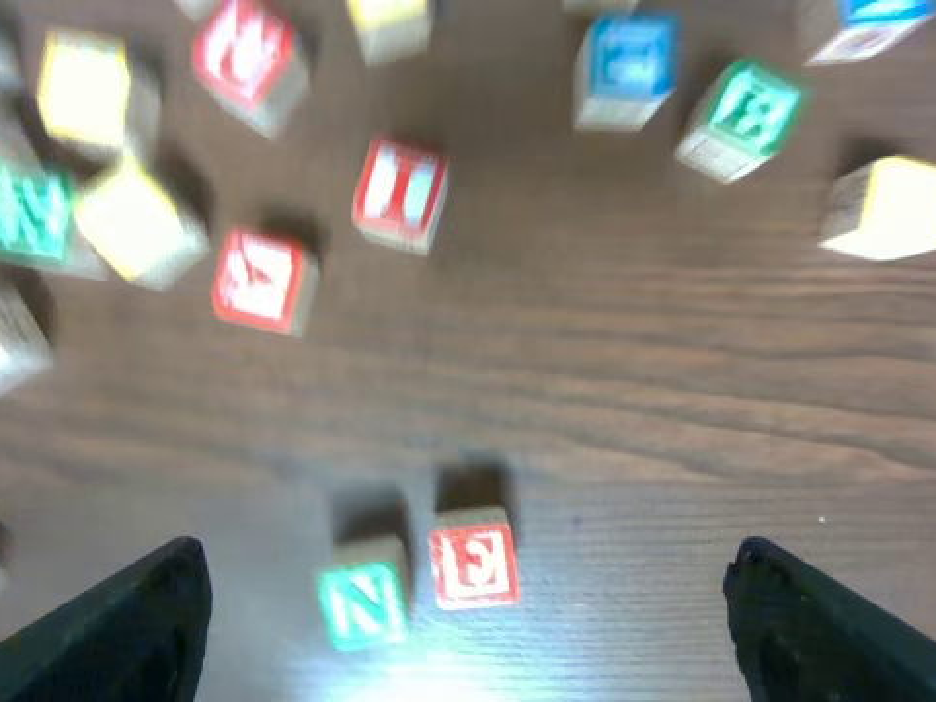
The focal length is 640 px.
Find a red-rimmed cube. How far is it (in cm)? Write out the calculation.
Pixel: (266, 285)
Edge pixels: (216, 271), (313, 294)
Size in pixels = √((313 - 216)² + (294 - 271)²) = 100 px
True size ≈ 3.6 cm
Depth = focal length · true size / size in pixels = 640 · 3.6 / 100 = 23.0 cm
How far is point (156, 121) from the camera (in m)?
0.265
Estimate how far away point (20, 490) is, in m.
0.263
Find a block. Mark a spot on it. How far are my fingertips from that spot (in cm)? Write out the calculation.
Where the fingertips would meet: at (456, 575), depth ≈ 9.5 cm
Block: at (751, 108), depth ≈ 23.7 cm
Forward = object depth - fingertip depth = 23.7 - 9.5 = 14.2 cm
Right of the fingertips ≈ 11.0 cm
Down from the fingertips ≈ -12.5 cm
Distance = √(forward² + right² + down²) = √(14.2² + 11.0² + (-12.5)²) = 21.9 cm
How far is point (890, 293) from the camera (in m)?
0.267
